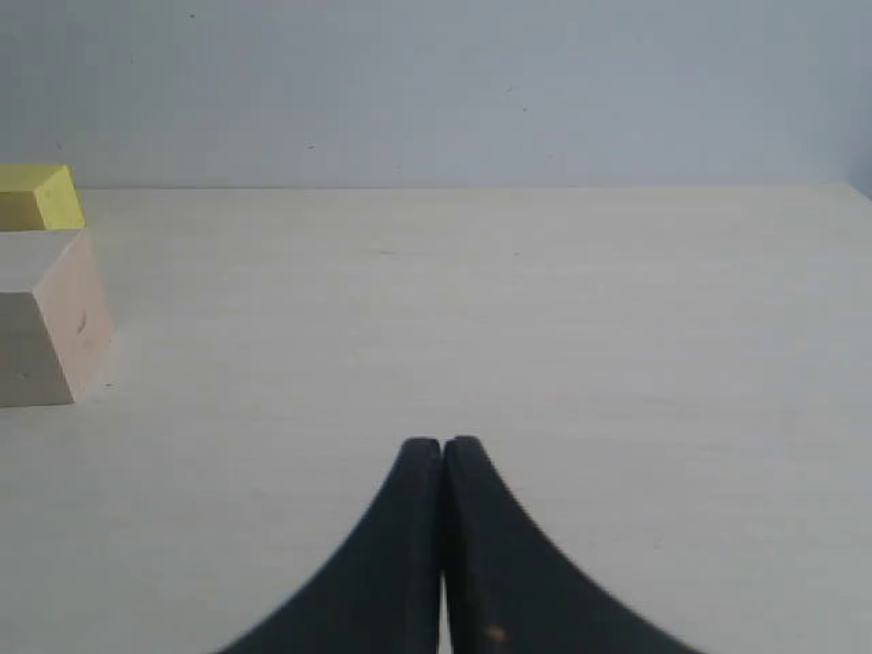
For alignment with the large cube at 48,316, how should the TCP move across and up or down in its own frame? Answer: 0.215 meters left and 0.067 meters down
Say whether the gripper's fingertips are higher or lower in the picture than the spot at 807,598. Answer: higher
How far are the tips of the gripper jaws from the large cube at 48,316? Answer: 0.341 meters
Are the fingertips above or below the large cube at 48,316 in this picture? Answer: below
